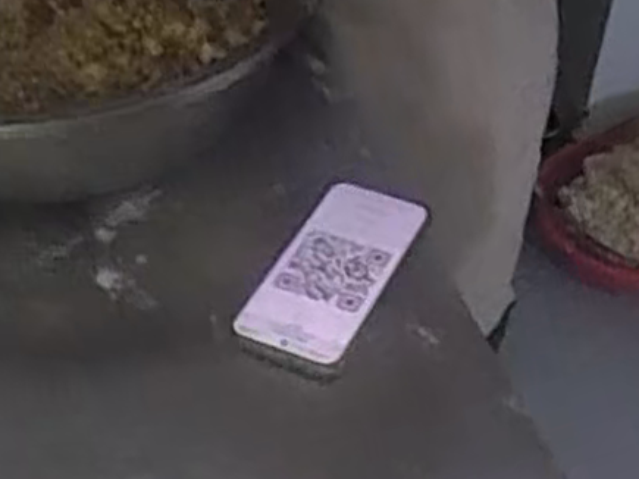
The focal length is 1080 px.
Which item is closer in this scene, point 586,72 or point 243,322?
point 243,322

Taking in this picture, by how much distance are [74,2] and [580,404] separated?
110.5 cm

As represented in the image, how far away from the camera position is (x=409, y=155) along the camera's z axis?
93.4 cm

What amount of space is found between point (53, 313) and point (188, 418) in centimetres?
12.2

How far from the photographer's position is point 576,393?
1.64 m

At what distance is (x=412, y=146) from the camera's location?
3.070ft

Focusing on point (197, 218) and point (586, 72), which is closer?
point (197, 218)

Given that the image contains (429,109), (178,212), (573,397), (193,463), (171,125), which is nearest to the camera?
(193,463)

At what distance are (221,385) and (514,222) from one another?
0.55 metres

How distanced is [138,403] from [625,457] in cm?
117.8

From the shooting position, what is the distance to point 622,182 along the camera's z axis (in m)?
1.78

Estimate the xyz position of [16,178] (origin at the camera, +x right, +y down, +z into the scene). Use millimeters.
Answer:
(-181, -36, 675)

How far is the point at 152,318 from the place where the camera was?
70.1cm

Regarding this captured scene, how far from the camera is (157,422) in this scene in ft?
2.09

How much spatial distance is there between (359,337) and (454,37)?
37.0cm

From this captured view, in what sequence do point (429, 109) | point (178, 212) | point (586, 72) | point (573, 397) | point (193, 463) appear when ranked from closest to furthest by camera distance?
point (193, 463)
point (178, 212)
point (429, 109)
point (573, 397)
point (586, 72)

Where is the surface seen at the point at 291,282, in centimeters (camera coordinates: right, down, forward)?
(-1.7, 2.7, 68.5)

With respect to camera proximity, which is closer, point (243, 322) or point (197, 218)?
point (243, 322)

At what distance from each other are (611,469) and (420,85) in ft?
3.13

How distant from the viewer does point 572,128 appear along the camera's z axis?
74.32 inches

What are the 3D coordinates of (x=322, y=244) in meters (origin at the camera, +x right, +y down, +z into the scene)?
(0.002, 0.003, 0.711)

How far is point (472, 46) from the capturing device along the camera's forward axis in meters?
0.96

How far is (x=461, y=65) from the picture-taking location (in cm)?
95.6
